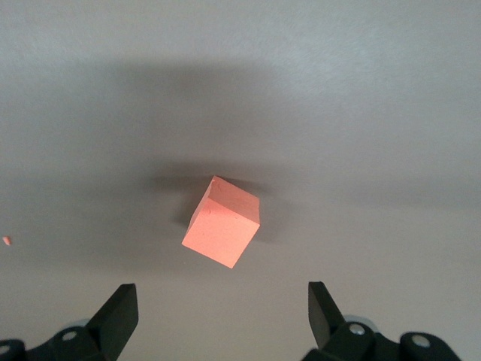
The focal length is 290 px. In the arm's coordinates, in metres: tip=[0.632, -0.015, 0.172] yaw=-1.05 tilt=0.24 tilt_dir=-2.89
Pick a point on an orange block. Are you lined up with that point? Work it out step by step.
Orange block: at (222, 223)
Where the gripper would land: (241, 179)
Gap right in the picture ≈ -0.017 m
Gap up in the picture ≈ -0.025 m
Picture right, in the arm's axes = (cos(yaw), sin(yaw)) = (cos(-1.05), sin(-1.05)) = (0.498, -0.867)
Picture up, in the arm's axes = (-sin(yaw), cos(yaw)) = (0.867, 0.498)
Move = gap right * picture right + gap up * picture up = -0.017 * (0.498, -0.867) + (-0.025) * (0.867, 0.498) = (-0.030, 0.002) m
Target = tip + move = (0.632, -0.015) + (-0.030, 0.002) = (0.602, -0.013) m
Length of the move = sqrt((-0.030)^2 + 0.002^2) = 0.030 m
Lined up (within 0.02 m)? 0.030 >= 0.02, so no
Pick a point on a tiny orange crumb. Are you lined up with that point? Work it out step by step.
Tiny orange crumb: at (7, 241)
Where the gripper would land: (241, 179)
Gap right in the picture ≈ -0.308 m
Gap up in the picture ≈ -0.087 m
Picture right, in the arm's axes = (cos(yaw), sin(yaw)) = (cos(-1.05), sin(-1.05)) = (0.498, -0.867)
Picture up, in the arm's axes = (-sin(yaw), cos(yaw)) = (0.867, 0.498)
Move = gap right * picture right + gap up * picture up = -0.308 * (0.498, -0.867) + (-0.087) * (0.867, 0.498) = (-0.229, 0.224) m
Target = tip + move = (0.632, -0.015) + (-0.229, 0.224) = (0.403, 0.209) m
Length of the move = sqrt((-0.229)^2 + 0.224^2) = 0.320 m
Lined up (within 0.02 m)? 0.320 >= 0.02, so no
